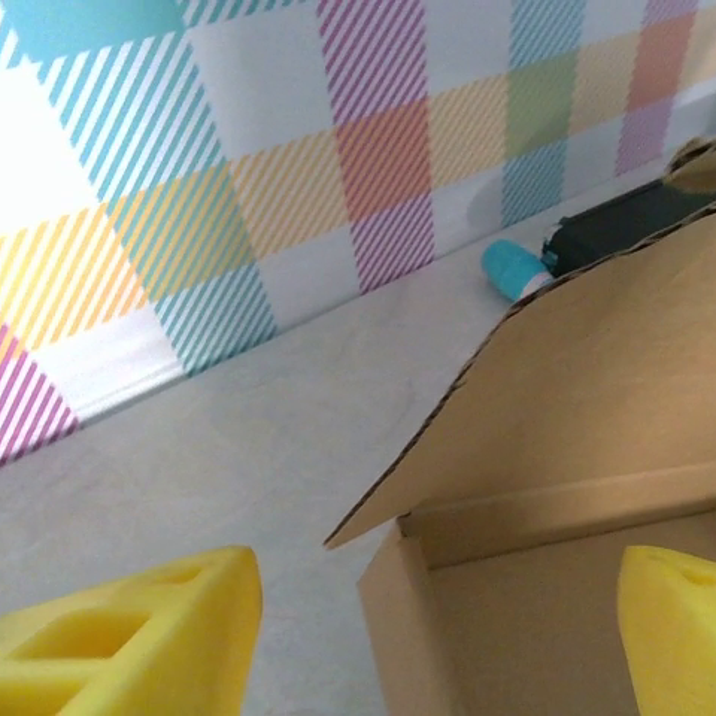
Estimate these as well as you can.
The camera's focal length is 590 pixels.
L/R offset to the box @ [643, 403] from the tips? 6.4 cm to the right
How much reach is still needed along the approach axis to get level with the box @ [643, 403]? 8.9 cm
